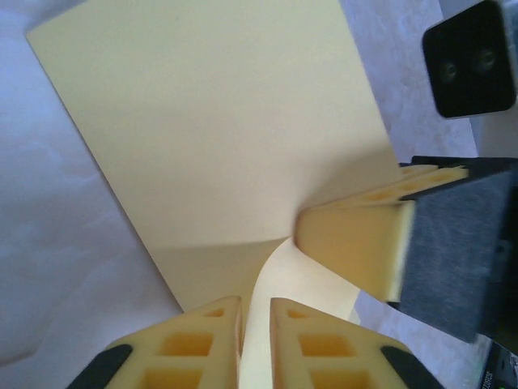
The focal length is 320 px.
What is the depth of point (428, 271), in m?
0.100
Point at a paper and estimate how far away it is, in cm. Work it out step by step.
Pixel: (225, 117)
Edge pixels: (124, 208), (367, 79)
Size in pixels = √((367 − 124)² + (208 − 79)²) = 275 px
Actual size ≈ 10.0 cm
Distance from the camera = focal length × actual size ÷ size in pixels = 320 × 10.0 ÷ 275 = 11.6 cm
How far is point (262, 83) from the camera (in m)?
0.111
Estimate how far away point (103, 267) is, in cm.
10.6
